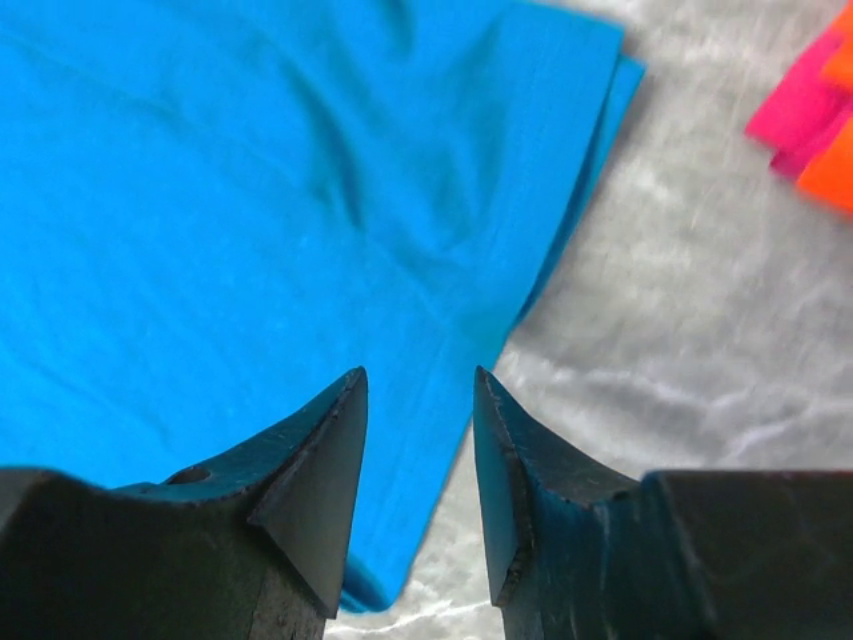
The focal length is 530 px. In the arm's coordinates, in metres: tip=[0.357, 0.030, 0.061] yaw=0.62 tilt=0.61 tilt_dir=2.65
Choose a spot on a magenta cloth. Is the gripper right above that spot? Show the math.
Magenta cloth: at (804, 106)
Going straight down, the gripper lands at: (461, 328)
Error right in the image: about 0.092 m
Error up in the image: about 0.073 m
Image right, in the arm's axes = (cos(yaw), sin(yaw)) = (cos(0.62), sin(0.62)) = (0.814, 0.581)
Image up, in the arm's axes = (-sin(yaw), cos(yaw)) = (-0.581, 0.814)
Move = error right * image right + error up * image up = 0.092 * (0.814, 0.581) + 0.073 * (-0.581, 0.814) = (0.032, 0.113) m
Target = tip + move = (0.357, 0.030) + (0.032, 0.113) = (0.389, 0.143) m
Distance to move = sqrt(0.032^2 + 0.113^2) = 0.117 m
Lined up (within 0.02 m)? 0.117 >= 0.02, so no
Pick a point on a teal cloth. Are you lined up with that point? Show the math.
Teal cloth: at (264, 196)
Going straight down, the gripper lands at: (461, 328)
Error right in the image: about -0.077 m
Error up in the image: about 0.045 m
Image right, in the arm's axes = (cos(yaw), sin(yaw)) = (cos(0.62), sin(0.62)) = (0.814, 0.581)
Image up, in the arm's axes = (-sin(yaw), cos(yaw)) = (-0.581, 0.814)
Move = error right * image right + error up * image up = -0.077 * (0.814, 0.581) + 0.045 * (-0.581, 0.814) = (-0.089, -0.008) m
Target = tip + move = (0.357, 0.030) + (-0.089, -0.008) = (0.268, 0.022) m
Distance to move = sqrt((-0.089)^2 + (-0.008)^2) = 0.089 m
Lined up (within 0.02 m)? 0.089 >= 0.02, so no
